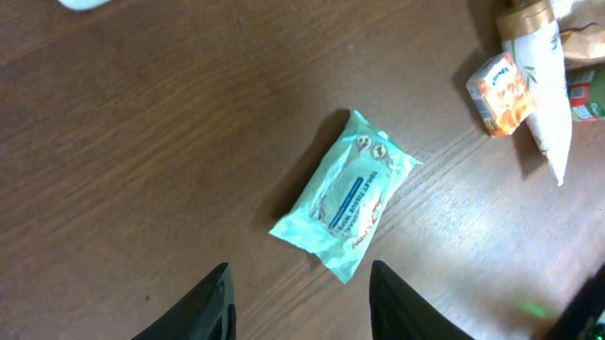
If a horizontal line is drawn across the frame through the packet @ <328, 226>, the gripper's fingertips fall below it.
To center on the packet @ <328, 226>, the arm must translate right.
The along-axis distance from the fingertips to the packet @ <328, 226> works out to 5.4 inches.
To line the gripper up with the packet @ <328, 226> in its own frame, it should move 0.8 inches right and 3.2 inches down.
